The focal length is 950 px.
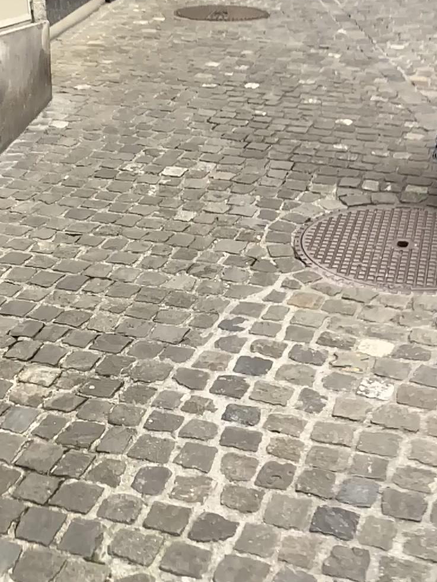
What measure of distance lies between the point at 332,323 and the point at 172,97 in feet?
7.90

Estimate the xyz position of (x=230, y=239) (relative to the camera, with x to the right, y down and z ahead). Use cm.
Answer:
(4, -18, 328)

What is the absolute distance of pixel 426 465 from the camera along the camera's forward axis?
85.4 inches

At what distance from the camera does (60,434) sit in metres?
2.31

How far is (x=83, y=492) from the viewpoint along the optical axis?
6.95 ft

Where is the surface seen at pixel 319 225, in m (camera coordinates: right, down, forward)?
(0.36, -0.23, 3.37)

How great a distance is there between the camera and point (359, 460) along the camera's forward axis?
2.19m

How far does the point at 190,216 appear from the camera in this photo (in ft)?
11.3

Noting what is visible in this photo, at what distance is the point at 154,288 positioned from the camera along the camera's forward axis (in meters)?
2.96

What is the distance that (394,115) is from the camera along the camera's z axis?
459 centimetres

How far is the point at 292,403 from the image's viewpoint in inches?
94.0

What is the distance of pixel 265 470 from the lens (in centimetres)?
217

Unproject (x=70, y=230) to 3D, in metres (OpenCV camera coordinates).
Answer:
(-0.53, -0.22, 3.36)
